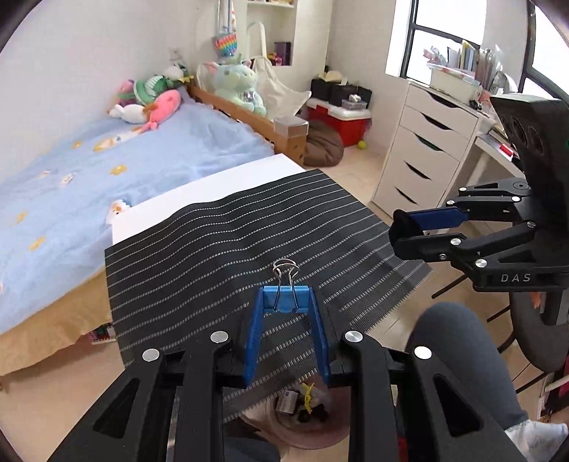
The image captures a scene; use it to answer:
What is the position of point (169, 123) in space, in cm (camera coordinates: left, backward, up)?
(52.2, -86.2, 49.5)

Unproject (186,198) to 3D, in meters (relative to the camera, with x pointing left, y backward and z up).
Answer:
(0.175, -0.381, 0.059)

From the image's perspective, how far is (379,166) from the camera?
1.471 meters

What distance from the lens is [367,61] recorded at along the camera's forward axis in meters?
1.271

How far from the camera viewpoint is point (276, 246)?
1.032ft

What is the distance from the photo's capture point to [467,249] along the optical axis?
0.342 feet

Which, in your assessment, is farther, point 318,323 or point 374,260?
point 374,260

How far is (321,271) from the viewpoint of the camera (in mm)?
289

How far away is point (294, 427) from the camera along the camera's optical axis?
17.69 inches

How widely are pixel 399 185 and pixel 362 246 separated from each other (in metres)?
0.840

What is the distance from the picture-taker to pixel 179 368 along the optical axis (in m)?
0.063

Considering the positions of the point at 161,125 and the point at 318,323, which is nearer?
the point at 318,323

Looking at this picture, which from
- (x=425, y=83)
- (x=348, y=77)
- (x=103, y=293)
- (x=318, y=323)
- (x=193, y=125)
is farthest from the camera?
(x=348, y=77)

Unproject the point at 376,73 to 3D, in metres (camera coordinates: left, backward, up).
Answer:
(-0.670, -1.277, 1.167)

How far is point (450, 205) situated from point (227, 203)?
1.062 ft

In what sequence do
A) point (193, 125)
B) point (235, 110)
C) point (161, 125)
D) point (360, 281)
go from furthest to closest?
point (161, 125)
point (193, 125)
point (235, 110)
point (360, 281)

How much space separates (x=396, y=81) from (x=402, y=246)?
1652mm

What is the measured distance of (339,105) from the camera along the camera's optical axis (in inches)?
55.43

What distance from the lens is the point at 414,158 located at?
85.9 centimetres

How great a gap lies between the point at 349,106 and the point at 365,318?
153.4 cm

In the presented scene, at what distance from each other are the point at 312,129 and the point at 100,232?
4.700 feet

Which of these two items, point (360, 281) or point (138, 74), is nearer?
point (360, 281)

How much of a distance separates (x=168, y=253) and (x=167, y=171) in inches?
12.71
